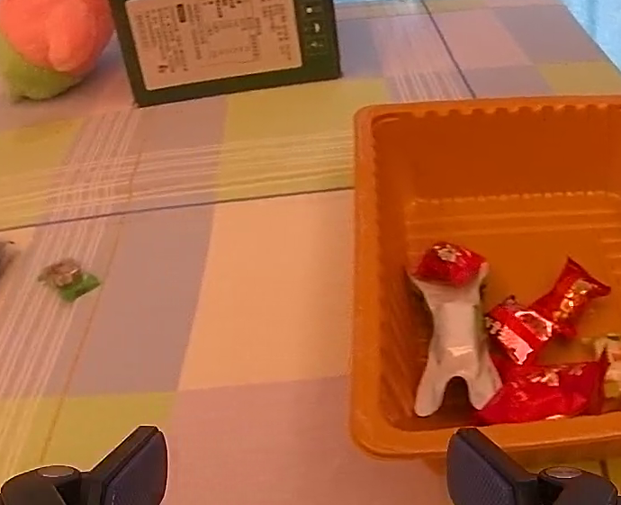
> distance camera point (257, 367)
about 37.1 cm
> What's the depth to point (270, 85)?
about 62.7 cm
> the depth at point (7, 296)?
about 44.6 cm
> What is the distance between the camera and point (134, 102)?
about 64.5 cm
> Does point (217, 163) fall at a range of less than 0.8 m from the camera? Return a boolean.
true
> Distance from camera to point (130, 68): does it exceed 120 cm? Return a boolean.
false
